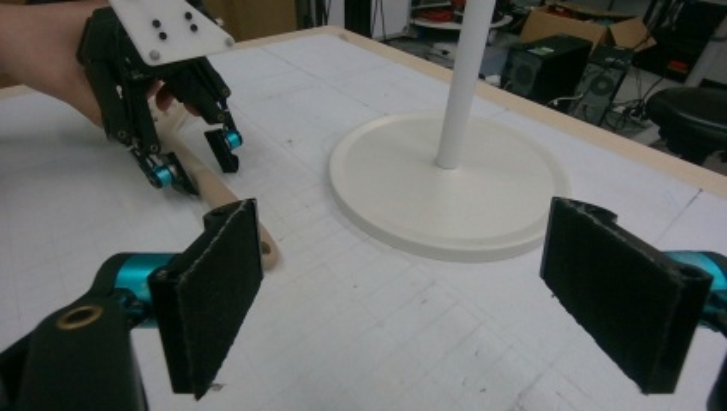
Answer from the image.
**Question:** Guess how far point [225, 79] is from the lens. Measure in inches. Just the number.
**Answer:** 19.8

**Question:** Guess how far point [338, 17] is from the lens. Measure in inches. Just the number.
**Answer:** 79.9

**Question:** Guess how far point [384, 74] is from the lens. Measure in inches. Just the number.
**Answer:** 20.7

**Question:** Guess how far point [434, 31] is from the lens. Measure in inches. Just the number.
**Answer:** 111.2

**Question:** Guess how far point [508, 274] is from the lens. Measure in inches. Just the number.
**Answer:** 9.9

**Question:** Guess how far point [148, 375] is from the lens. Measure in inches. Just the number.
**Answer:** 7.6

